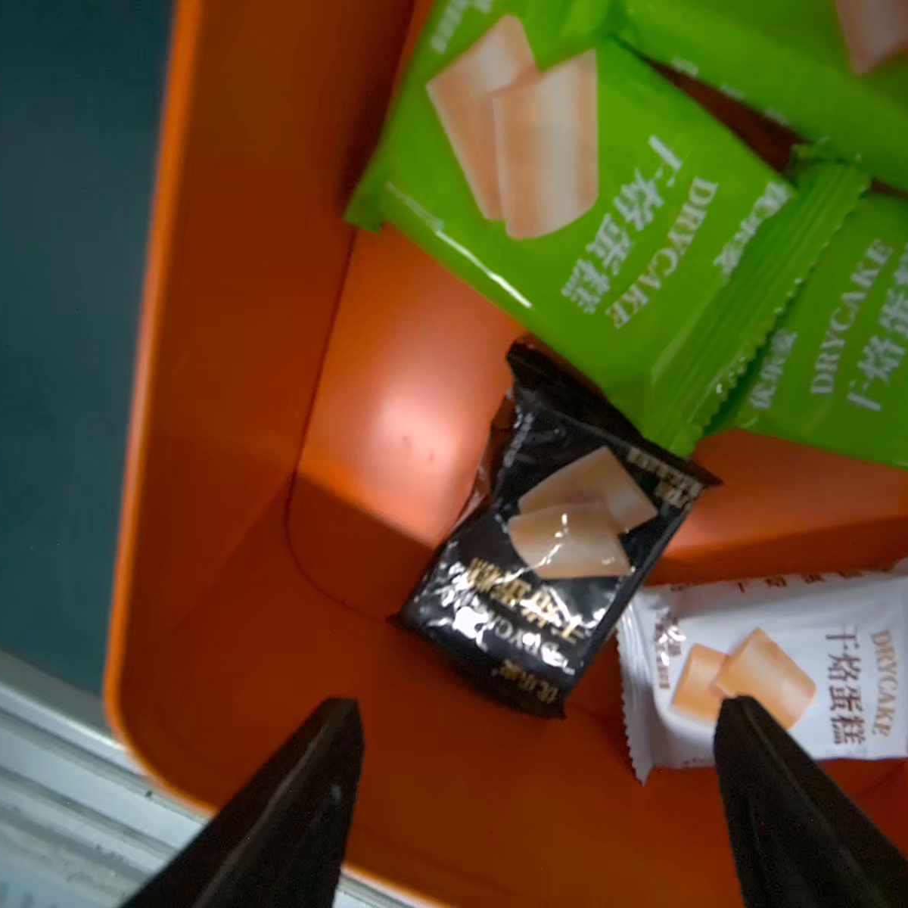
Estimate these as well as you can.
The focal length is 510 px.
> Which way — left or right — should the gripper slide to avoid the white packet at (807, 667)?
Left
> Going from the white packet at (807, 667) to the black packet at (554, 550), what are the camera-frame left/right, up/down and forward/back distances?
6.0 centimeters to the left, 2.7 centimeters up, 0.7 centimeters back
